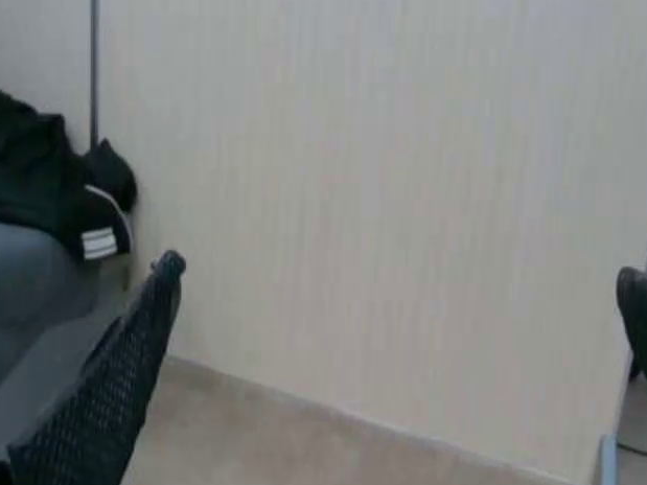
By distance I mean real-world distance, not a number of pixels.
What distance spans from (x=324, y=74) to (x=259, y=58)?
0.501 feet

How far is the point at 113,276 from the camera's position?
1.235 metres

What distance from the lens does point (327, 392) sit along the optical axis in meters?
1.229

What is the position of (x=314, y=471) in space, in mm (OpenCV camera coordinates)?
(-18, 351, 1022)

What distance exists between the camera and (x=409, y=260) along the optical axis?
113.2cm

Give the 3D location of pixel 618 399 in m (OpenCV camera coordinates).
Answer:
(0.631, 0.252, 1.029)

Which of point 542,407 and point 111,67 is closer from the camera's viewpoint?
point 542,407

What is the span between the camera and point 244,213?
123.7cm

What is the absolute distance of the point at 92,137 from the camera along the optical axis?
132.7 centimetres

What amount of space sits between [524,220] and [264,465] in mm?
656

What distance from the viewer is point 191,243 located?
128.7 centimetres

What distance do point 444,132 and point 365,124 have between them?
17.2 cm

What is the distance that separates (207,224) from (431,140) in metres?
0.554

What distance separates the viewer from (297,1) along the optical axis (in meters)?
1.138

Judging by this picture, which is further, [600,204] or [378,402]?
[378,402]

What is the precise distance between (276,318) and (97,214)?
17.16 inches

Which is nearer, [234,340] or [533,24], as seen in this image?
[533,24]

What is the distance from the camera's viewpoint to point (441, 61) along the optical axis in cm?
106.3

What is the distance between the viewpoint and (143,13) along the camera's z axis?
124.8 centimetres

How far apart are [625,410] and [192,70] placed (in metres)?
1.368

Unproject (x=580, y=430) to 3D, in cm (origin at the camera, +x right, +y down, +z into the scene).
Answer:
(56.4, 30.8, 105.9)
